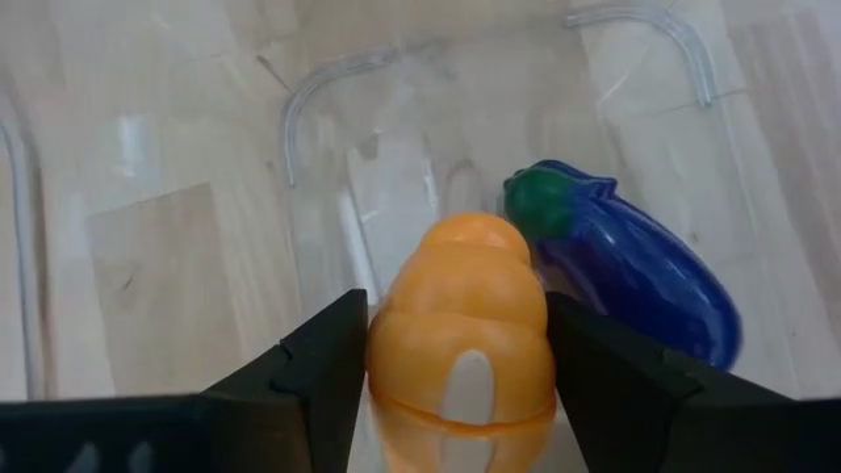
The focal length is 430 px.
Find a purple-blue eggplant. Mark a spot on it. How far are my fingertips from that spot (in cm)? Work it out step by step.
Where the fingertips would meet: at (463, 314), depth: about 11.0 cm
Purple-blue eggplant: at (645, 268), depth: about 9.8 cm
Forward = object depth - fingertip depth = 9.8 - 11.0 = -1.2 cm
Right of the fingertips: about 4.1 cm
Down from the fingertips: about -1.3 cm
Total distance = sqrt(forward^2 + right^2 + down^2) = sqrt((-1.2)^2 + 4.1^2 + (-1.3)^2) = 4.5 cm
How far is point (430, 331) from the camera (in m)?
0.08
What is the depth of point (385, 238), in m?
0.14
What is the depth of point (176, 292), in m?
0.15
